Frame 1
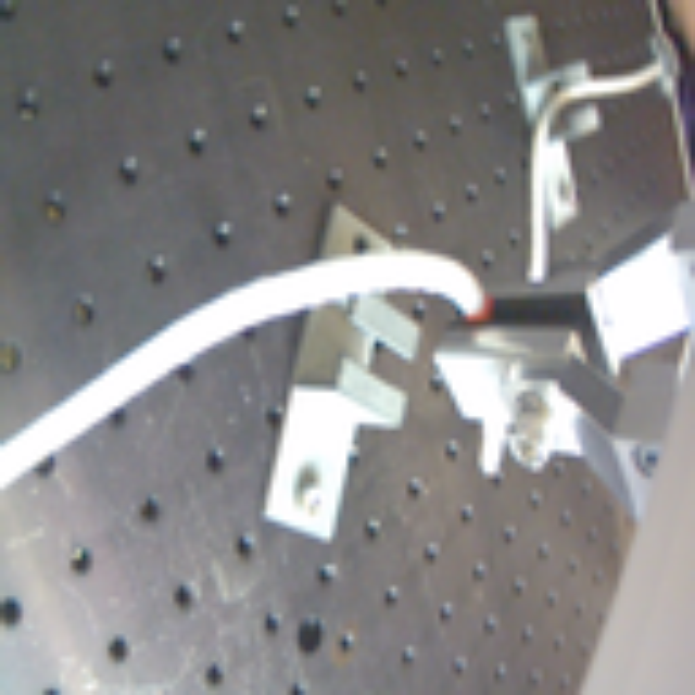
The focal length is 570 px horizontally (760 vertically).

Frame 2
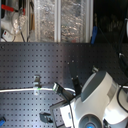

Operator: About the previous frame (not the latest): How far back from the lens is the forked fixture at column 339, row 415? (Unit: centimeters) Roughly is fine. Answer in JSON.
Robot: {"value_cm": 21}
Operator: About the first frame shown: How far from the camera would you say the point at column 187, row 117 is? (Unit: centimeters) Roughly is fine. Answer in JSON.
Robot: {"value_cm": 18}
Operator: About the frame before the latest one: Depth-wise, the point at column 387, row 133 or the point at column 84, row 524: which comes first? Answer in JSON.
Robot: {"value": "point at column 84, row 524"}
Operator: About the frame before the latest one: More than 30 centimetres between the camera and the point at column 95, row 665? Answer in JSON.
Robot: {"value": false}
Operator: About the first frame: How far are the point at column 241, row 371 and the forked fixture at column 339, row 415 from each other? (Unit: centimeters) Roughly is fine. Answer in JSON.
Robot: {"value_cm": 4}
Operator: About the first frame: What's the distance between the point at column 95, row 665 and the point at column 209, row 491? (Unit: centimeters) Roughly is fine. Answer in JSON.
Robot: {"value_cm": 6}
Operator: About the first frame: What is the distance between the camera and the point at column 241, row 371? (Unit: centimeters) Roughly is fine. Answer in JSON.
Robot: {"value_cm": 19}
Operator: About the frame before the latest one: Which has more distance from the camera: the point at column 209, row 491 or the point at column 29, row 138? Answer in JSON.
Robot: {"value": "point at column 209, row 491"}
